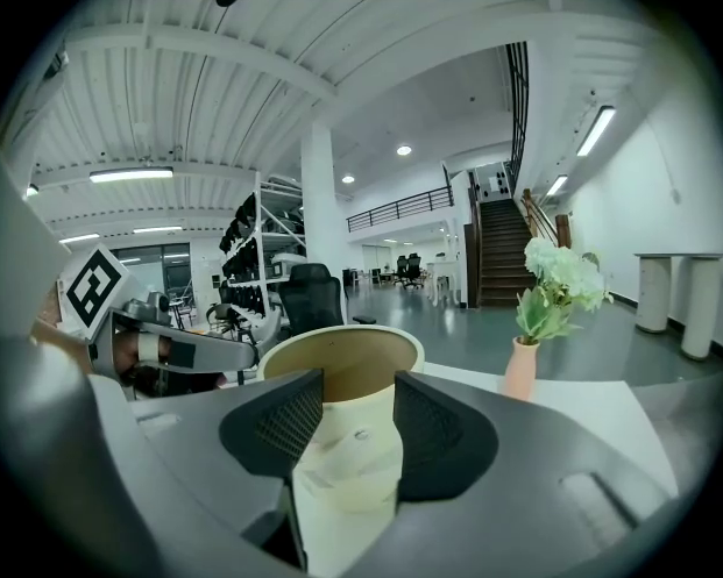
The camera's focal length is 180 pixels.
Input: farther from camera: point 225,142 or point 293,359? Reply in plain English.
Output: Point 225,142 is the more distant one.
Input: What's the 3D distance point 458,300 to point 293,359? Reply in plain English.
Output: About 2.99m apart.
Input: If I'm looking through this camera, how far away is point 368,130? Reply in plain English.
Output: About 3.19m from the camera.
Input: From point 248,292, how far is point 368,130? Reply in plain English.
Output: 4.18m
Input: Is point 458,300 at less than 6m from the camera? Yes or no?
Output: yes
